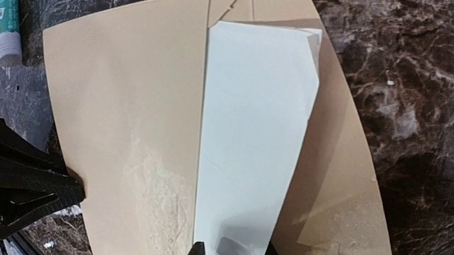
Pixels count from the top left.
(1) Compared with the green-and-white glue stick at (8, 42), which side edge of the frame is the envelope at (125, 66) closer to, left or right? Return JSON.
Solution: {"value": "right"}
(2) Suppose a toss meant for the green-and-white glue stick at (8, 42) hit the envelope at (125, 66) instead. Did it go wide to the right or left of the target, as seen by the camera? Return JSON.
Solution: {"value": "right"}
